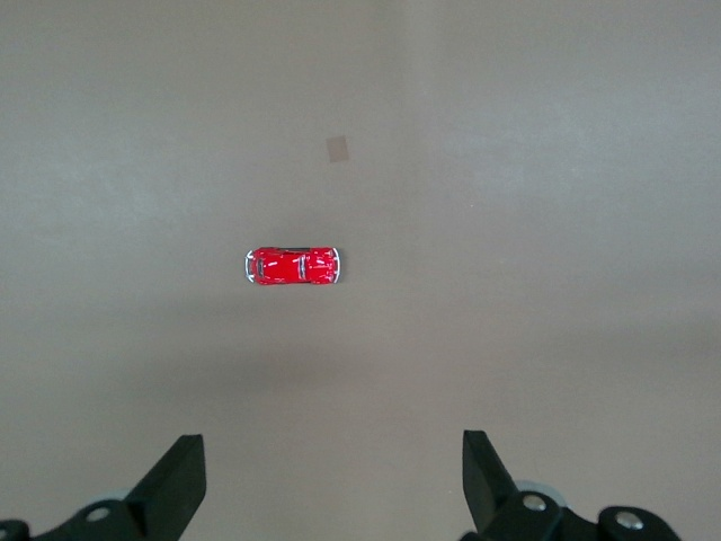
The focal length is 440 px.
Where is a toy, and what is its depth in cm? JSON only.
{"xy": [292, 266], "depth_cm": 53.2}
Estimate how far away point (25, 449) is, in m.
0.611
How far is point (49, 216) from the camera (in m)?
0.564
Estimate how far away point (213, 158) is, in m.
0.544
